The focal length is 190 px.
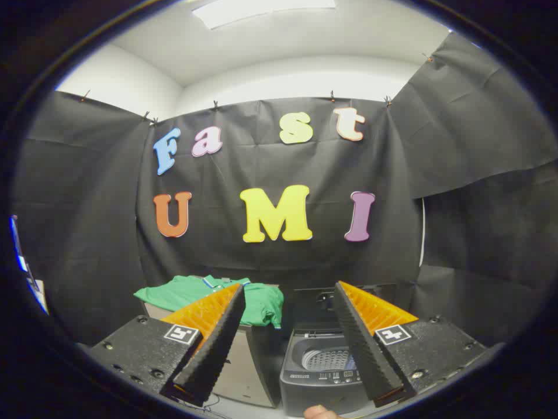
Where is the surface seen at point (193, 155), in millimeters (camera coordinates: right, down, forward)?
(-517, -366, 1007)

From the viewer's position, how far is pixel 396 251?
841mm

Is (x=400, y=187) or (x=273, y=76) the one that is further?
(x=273, y=76)

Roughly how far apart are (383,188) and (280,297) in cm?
81.9

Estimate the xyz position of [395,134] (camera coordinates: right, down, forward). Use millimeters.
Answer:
(686, -522, 885)

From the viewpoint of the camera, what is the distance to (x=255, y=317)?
1.216 feet

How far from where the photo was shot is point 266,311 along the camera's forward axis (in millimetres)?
421

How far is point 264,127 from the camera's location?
989 mm

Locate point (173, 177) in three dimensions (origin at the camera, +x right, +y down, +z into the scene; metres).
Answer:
(-0.657, -0.225, 1.016)

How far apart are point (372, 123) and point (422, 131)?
0.360 metres

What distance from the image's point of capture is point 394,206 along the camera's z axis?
2.884 ft

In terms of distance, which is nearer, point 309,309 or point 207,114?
point 309,309

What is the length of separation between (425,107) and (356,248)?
942 millimetres

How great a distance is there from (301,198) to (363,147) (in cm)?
49.5

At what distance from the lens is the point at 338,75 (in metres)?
1.046

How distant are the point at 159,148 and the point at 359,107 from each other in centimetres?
134.9

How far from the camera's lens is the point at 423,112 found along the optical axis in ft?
1.928

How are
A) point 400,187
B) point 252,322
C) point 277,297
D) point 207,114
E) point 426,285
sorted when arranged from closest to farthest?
point 252,322 → point 277,297 → point 426,285 → point 400,187 → point 207,114

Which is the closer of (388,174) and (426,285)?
(426,285)

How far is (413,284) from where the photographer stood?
0.729 metres

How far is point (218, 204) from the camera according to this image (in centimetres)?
98.0

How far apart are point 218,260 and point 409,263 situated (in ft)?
3.407

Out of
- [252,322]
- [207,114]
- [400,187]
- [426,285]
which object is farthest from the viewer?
[207,114]
